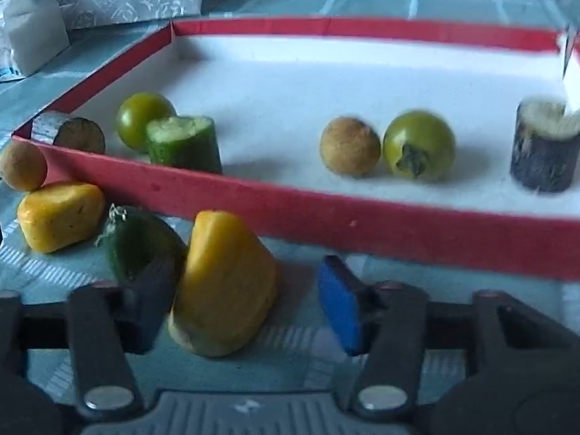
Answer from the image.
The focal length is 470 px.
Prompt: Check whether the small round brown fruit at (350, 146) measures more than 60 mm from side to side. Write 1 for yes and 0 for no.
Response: 0

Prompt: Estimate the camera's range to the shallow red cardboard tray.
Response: 134 mm

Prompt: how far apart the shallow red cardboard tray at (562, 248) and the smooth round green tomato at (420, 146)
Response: 78 mm

